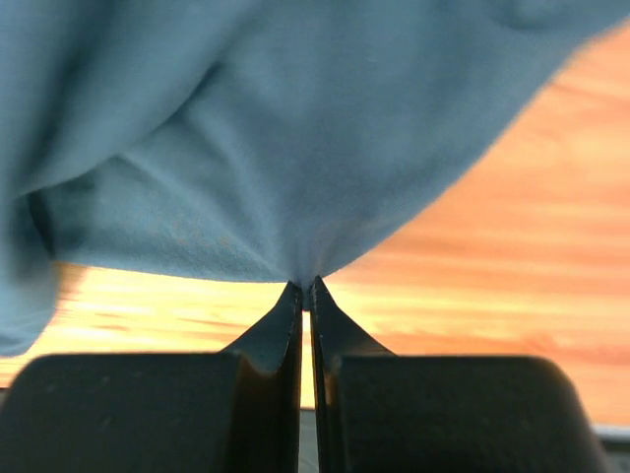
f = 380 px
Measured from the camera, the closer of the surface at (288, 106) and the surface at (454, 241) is the surface at (288, 106).
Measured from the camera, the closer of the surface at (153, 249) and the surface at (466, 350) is the surface at (153, 249).
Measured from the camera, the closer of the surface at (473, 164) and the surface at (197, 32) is the surface at (197, 32).
